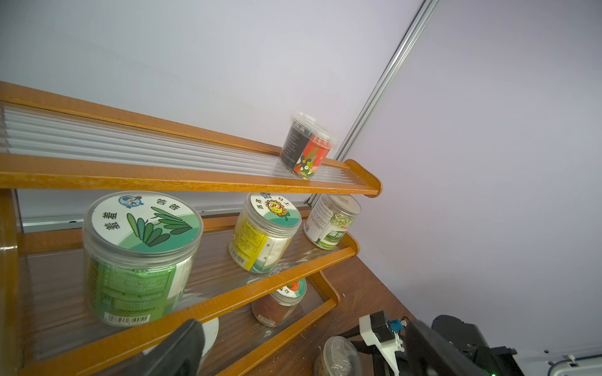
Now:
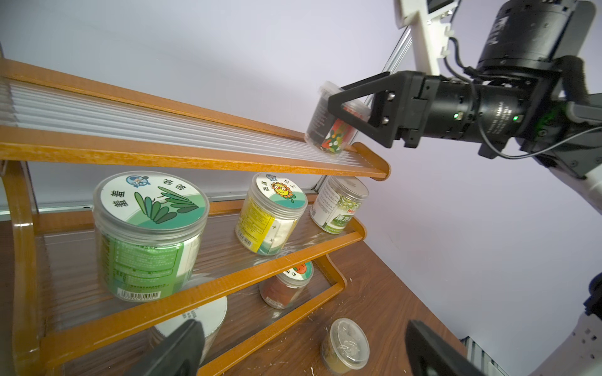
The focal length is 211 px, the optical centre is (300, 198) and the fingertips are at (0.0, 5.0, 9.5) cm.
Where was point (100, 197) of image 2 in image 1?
[91, 219]
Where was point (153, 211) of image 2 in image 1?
[145, 233]
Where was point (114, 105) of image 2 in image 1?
[110, 126]
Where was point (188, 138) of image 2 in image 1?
[184, 160]
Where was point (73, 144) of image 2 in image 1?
[68, 170]
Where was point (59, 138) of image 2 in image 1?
[53, 165]
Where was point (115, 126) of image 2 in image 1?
[110, 149]
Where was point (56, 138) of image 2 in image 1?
[51, 165]
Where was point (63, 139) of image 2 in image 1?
[58, 165]
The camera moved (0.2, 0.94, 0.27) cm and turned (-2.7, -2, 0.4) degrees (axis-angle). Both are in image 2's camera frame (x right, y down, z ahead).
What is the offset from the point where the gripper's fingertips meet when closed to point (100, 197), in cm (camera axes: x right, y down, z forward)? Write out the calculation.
In image 1: (91, 219)
Lens distortion: small, but non-square pixels can throw off triangulation
Depth ≈ 16.4 cm
Right of the camera = (x − centre x) × depth / focal length = (100 − 300) × 16.4 / 211 = -15.5 cm
Down from the camera = (y − centre y) × depth / focal length = (197 − 198) × 16.4 / 211 = -0.1 cm
From the fingertips = (right, down, depth) − fingertips = (-15.5, -0.1, 16.4) − (0.0, 5.0, 9.5) = (-15.5, -5.1, 6.9) cm
Between the fingers? no
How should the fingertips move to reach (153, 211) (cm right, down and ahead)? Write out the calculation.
In image 1: (145, 233)
Lens distortion: small, but non-square pixels can throw off triangulation
Depth ≈ 17.5 cm
Right of the camera = (x − centre x) × depth / focal length = (153 − 300) × 17.5 / 211 = -12.2 cm
Down from the camera = (y − centre y) × depth / focal length = (211 − 198) × 17.5 / 211 = 1.1 cm
From the fingertips = (right, down, depth) − fingertips = (-12.2, 1.1, 17.5) − (0.0, 5.0, 9.5) = (-12.2, -3.9, 8.0) cm
Between the fingers? no
